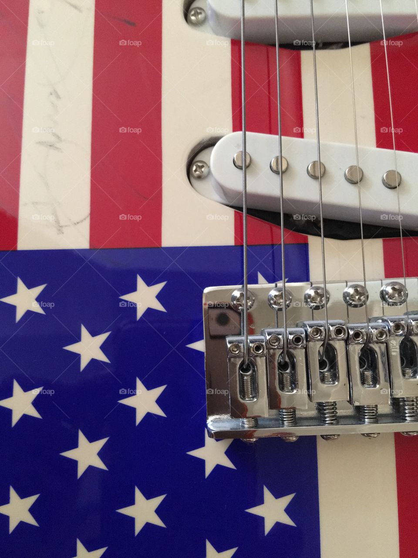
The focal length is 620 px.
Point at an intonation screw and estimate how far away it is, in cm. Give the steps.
Location: (288, 388)
Edges: (284, 360), (289, 441)
Size in pixels = sqrt((289 - 284)^2 + (441 - 360)^2) = 81 px
Physical size ≈ 2.3 cm
Distance = focal length * physical size / size in pixels = 620 * 2.3 / 81 = 17.6 cm
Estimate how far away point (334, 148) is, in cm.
18.8
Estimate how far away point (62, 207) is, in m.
0.191
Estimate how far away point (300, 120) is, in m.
0.195
